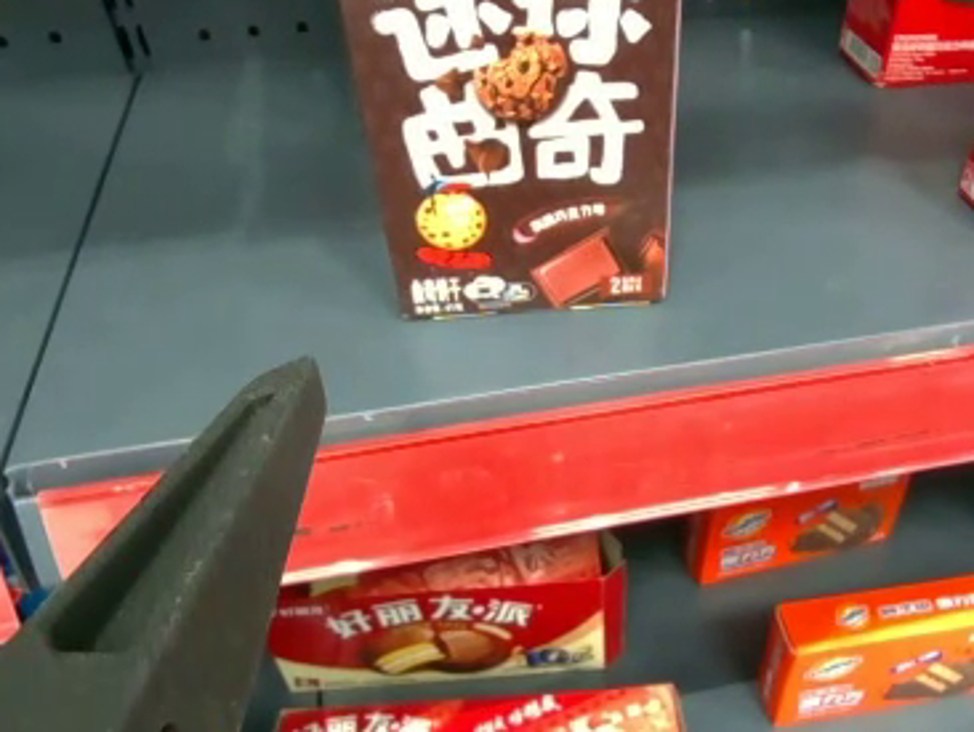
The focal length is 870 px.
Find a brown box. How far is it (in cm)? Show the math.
Position in the image: (509, 33)
Opposite edges: (368, 129), (671, 129)
Size in pixels = 671 - 368 = 303 px
Real size ≈ 8.7 cm
Distance = focal length · real size / size in pixels = 870 · 8.7 / 303 = 25.0 cm
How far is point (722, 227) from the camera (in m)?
0.33
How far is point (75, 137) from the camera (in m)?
0.39
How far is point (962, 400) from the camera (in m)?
0.29
